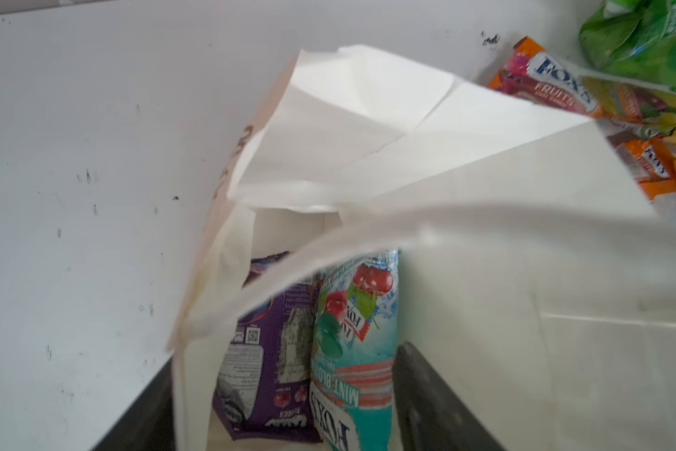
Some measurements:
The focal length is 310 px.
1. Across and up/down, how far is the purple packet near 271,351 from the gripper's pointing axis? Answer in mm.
left: 19; down: 156
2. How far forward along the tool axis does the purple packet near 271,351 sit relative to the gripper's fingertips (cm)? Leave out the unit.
11.7
